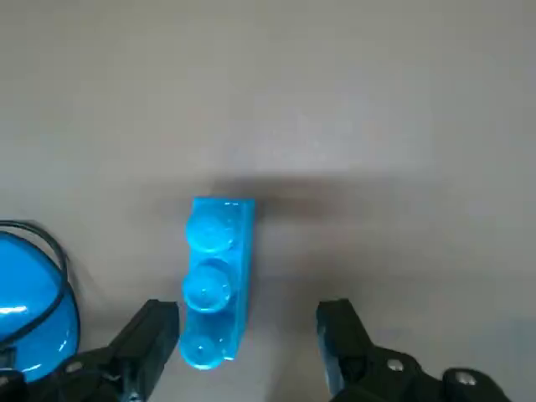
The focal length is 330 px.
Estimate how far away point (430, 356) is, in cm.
21.7
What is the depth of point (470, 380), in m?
0.084
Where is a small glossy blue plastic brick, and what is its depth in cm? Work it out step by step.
Position in the image: (220, 222)
Edge pixels: (210, 368), (221, 199)
Apparent size = sqrt((221 - 210)^2 + (368 - 199)^2) = 169 px
Real size: about 9.2 cm
Depth = focal length * real size / apparent size = 330 * 9.2 / 169 = 18.0 cm
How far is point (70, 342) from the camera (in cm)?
23.3
